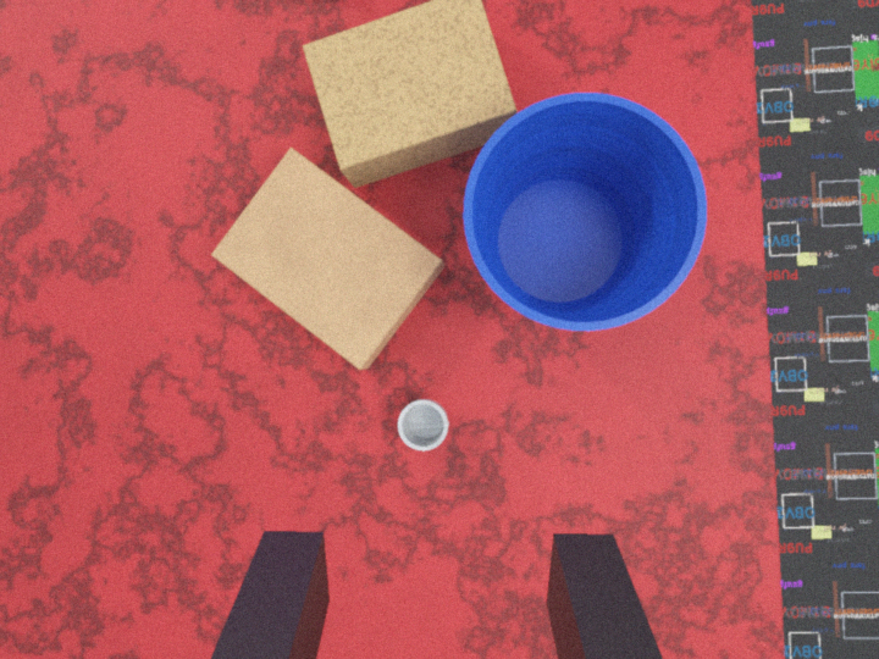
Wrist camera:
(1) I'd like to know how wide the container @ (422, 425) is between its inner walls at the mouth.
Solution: approximately 2.7 centimeters
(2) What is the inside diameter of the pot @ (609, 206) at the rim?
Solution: approximately 11.7 centimeters
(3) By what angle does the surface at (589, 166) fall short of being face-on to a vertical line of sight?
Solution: approximately 79 deg
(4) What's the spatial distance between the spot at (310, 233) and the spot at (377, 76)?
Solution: approximately 10.6 centimeters
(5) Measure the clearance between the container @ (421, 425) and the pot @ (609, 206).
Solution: approximately 8.3 centimeters
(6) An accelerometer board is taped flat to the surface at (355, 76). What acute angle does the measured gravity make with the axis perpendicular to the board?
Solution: approximately 0 deg
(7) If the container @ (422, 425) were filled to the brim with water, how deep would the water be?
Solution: approximately 2.4 centimeters
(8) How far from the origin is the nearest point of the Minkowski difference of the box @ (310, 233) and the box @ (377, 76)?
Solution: approximately 0.6 centimeters
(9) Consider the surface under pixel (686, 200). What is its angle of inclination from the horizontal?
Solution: approximately 79 deg
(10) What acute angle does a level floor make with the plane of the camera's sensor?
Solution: approximately 4 deg
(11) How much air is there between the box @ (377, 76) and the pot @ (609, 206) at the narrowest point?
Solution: approximately 2.5 centimeters
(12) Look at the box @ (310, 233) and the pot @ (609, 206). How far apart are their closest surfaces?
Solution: approximately 2.8 centimeters
